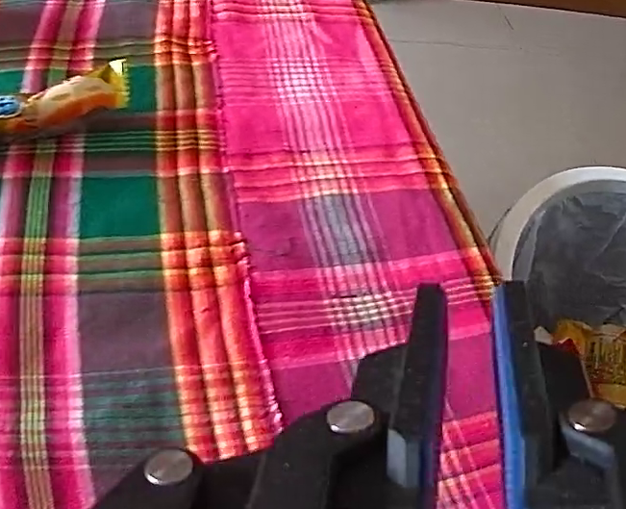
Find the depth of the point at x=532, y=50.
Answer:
Measured from the camera, the point at x=532, y=50 is 131.0 cm away.
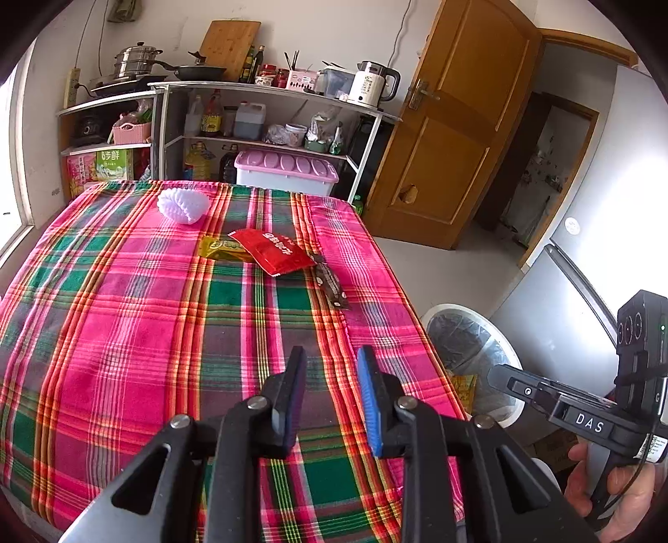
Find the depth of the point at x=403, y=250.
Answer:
Measured from the camera, the point at x=403, y=250 is 154.1 cm away.
